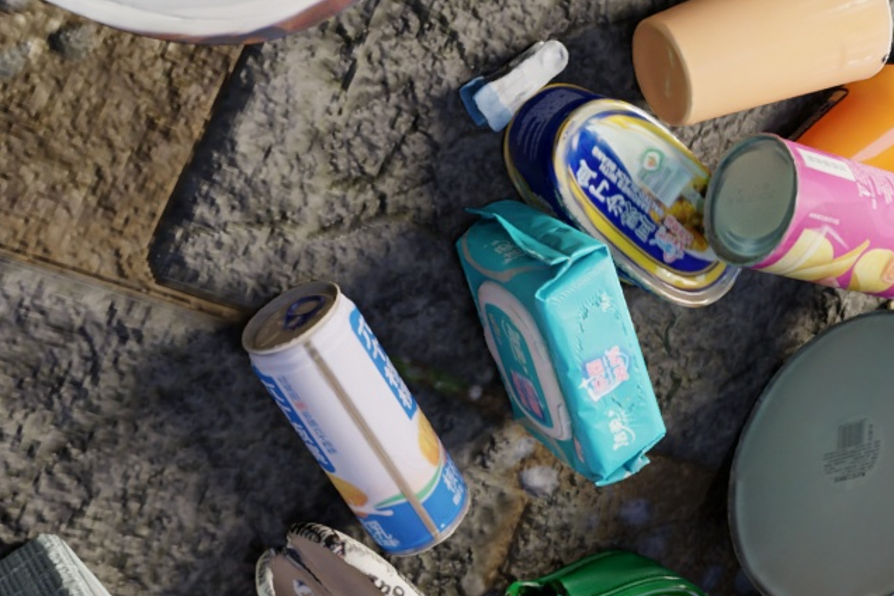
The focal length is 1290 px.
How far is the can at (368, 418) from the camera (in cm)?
61.1
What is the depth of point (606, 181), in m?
0.650
